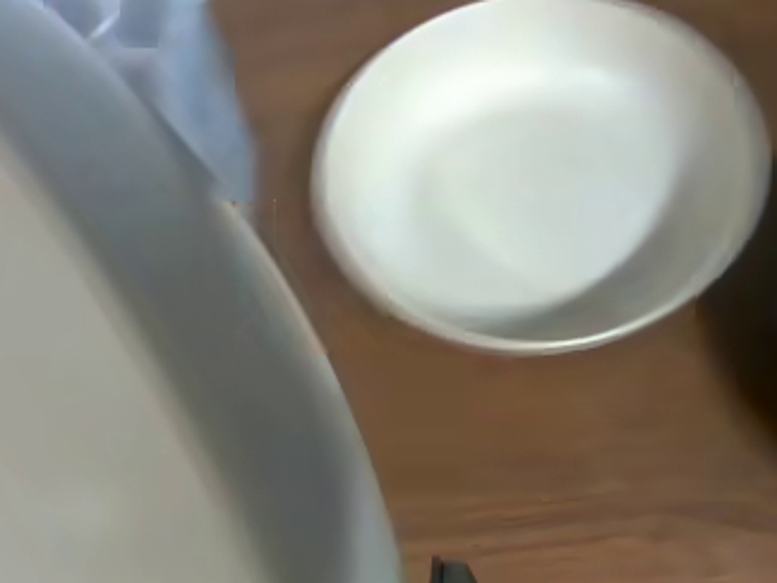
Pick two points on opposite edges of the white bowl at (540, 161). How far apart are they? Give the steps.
Actual size: about 20.6 cm
Opposite edges: (315, 171), (766, 171)
Apparent size = 766 - 315 = 451 px
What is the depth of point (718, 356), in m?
0.362
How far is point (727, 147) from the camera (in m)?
0.358
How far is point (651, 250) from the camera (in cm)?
38.2
